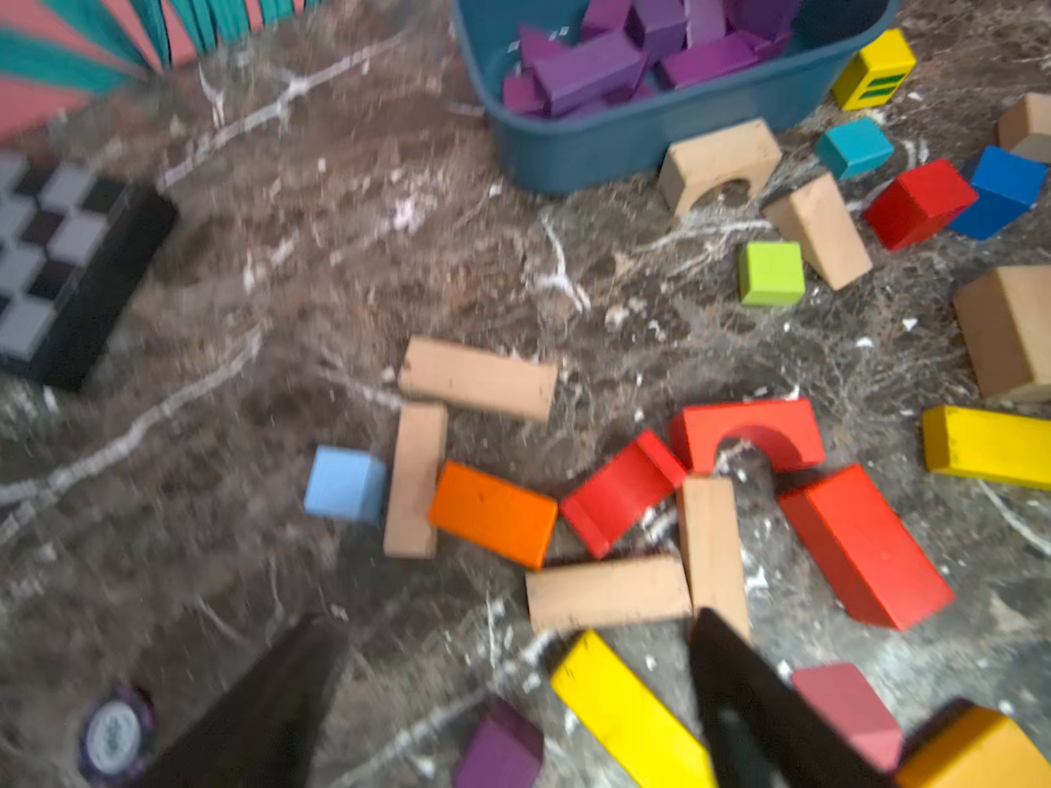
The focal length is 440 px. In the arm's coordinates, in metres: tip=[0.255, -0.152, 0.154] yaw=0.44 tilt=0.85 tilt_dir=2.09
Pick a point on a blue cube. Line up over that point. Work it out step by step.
Blue cube: at (1005, 176)
Going straight down, the gripper lands at: (530, 597)
Offset right in the image ≈ 0.264 m
Offset up in the image ≈ 0.196 m
Image right, in the arm's axes = (cos(yaw), sin(yaw)) = (cos(0.44), sin(0.44)) = (0.905, 0.426)
Image up, in the arm's axes = (-sin(yaw), cos(yaw)) = (-0.426, 0.905)
Move = offset right × image right + offset up × image up = 0.264 × (0.905, 0.426) + 0.196 × (-0.426, 0.905) = (0.155, 0.290) m
Target = tip + move = (0.255, -0.152) + (0.155, 0.290) = (0.410, 0.138) m
Distance to move = √(0.155² + 0.290²) = 0.329 m
Already lined up (within 0.02 m)? 0.329 ≥ 0.02, so no
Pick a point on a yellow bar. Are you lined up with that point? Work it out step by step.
Yellow bar: at (637, 729)
Going straight down, the gripper lands at: (530, 597)
Offset right in the image ≈ 0.045 m
Offset up in the image ≈ -0.049 m
Image right, in the arm's axes = (cos(yaw), sin(yaw)) = (cos(0.44), sin(0.44)) = (0.905, 0.426)
Image up, in the arm's axes = (-sin(yaw), cos(yaw)) = (-0.426, 0.905)
Move = offset right × image right + offset up × image up = 0.045 × (0.905, 0.426) + (-0.049) × (-0.426, 0.905) = (0.062, -0.025) m
Target = tip + move = (0.255, -0.152) + (0.062, -0.025) = (0.317, -0.177) m
Distance to move = √(0.062² + (-0.025)²) = 0.067 m
Lined up (within 0.02 m)? 0.067 ≥ 0.02, so no
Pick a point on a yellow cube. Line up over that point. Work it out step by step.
Yellow cube: at (882, 64)
Going straight down, the gripper lands at: (530, 597)
Offset right in the image ≈ 0.227 m
Offset up in the image ≈ 0.285 m
Image right, in the arm's axes = (cos(yaw), sin(yaw)) = (cos(0.44), sin(0.44)) = (0.905, 0.426)
Image up, in the arm's axes = (-sin(yaw), cos(yaw)) = (-0.426, 0.905)
Move = offset right × image right + offset up × image up = 0.227 × (0.905, 0.426) + 0.285 × (-0.426, 0.905) = (0.084, 0.355) m
Target = tip + move = (0.255, -0.152) + (0.084, 0.355) = (0.339, 0.203) m
Distance to move = √(0.084² + 0.355²) = 0.365 m
Already lined up (within 0.02 m)? 0.365 ≥ 0.02, so no
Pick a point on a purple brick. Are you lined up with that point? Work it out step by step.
Purple brick: at (602, 64)
Going straight down, the gripper lands at: (530, 597)
Offset right in the image ≈ 0.053 m
Offset up in the image ≈ 0.284 m
Image right, in the arm's axes = (cos(yaw), sin(yaw)) = (cos(0.44), sin(0.44)) = (0.905, 0.426)
Image up, in the arm's axes = (-sin(yaw), cos(yaw)) = (-0.426, 0.905)
Move = offset right × image right + offset up × image up = 0.053 × (0.905, 0.426) + 0.284 × (-0.426, 0.905) = (-0.073, 0.280) m
Target = tip + move = (0.255, -0.152) + (-0.073, 0.280) = (0.182, 0.128) m
Distance to move = √((-0.073)² + 0.280²) = 0.289 m
Lined up (within 0.02 m)? 0.289 ≥ 0.02, so no
